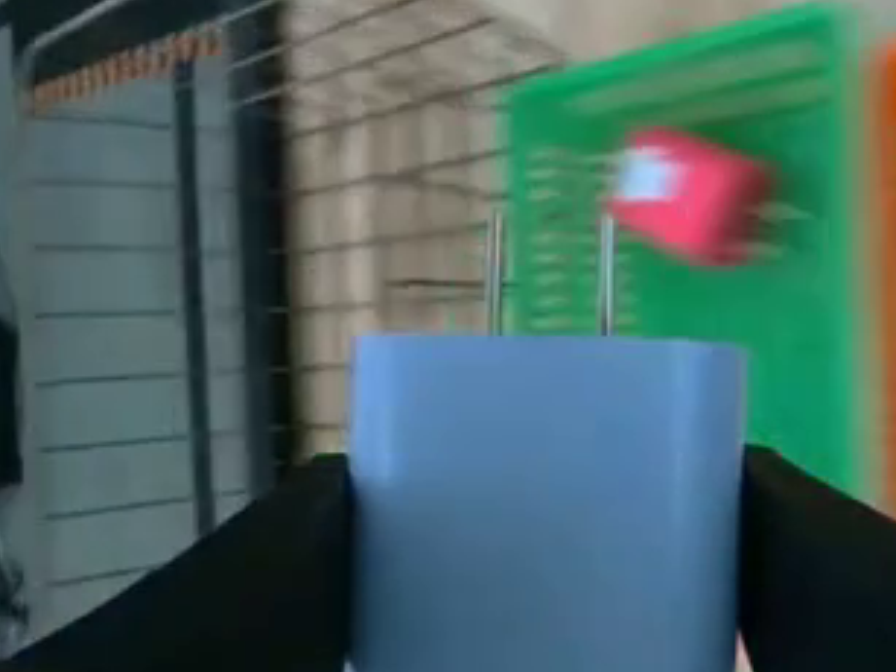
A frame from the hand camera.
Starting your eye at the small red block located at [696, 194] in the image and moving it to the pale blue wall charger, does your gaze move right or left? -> Left
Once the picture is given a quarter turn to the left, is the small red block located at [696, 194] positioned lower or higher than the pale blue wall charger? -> Higher
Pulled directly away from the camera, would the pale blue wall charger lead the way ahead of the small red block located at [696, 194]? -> No
